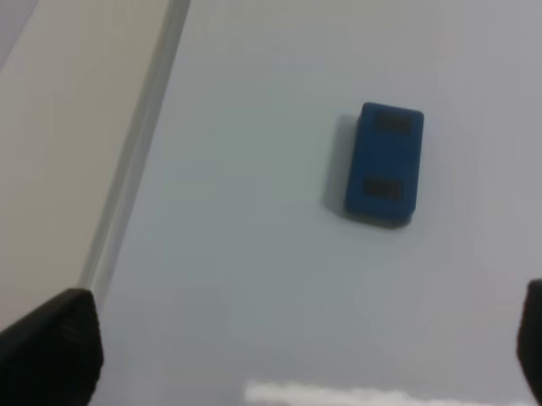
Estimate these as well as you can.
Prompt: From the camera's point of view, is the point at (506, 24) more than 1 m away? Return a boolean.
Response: false

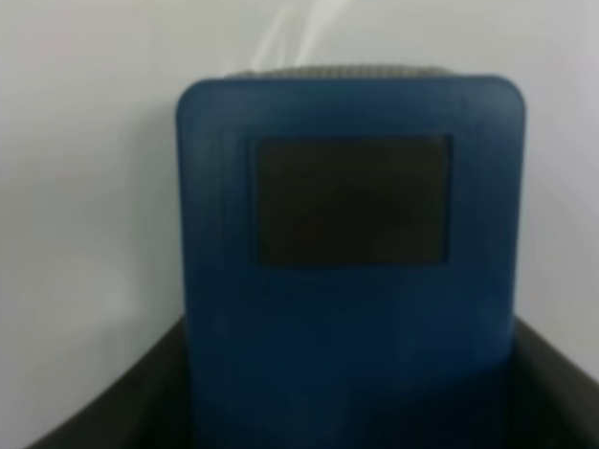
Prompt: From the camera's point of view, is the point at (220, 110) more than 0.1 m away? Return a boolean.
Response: false

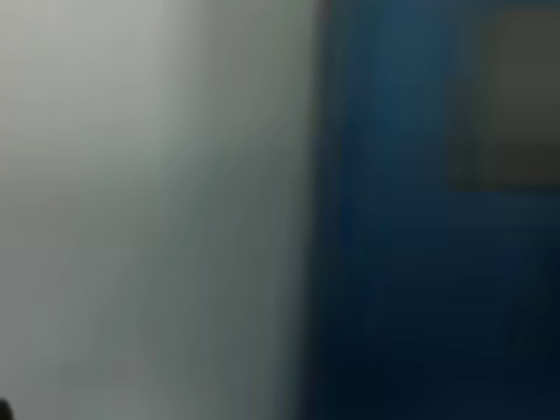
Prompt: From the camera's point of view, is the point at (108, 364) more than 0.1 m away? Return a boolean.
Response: true

